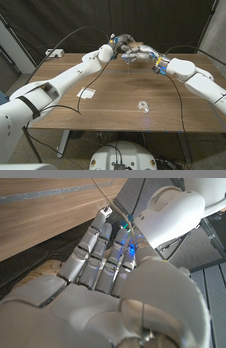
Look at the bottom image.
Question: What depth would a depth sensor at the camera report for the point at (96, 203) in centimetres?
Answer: 67.1

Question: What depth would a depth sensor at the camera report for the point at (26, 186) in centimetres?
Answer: 26.4

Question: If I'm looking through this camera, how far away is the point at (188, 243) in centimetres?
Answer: 189.1

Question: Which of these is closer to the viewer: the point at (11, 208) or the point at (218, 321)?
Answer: point at (11, 208)

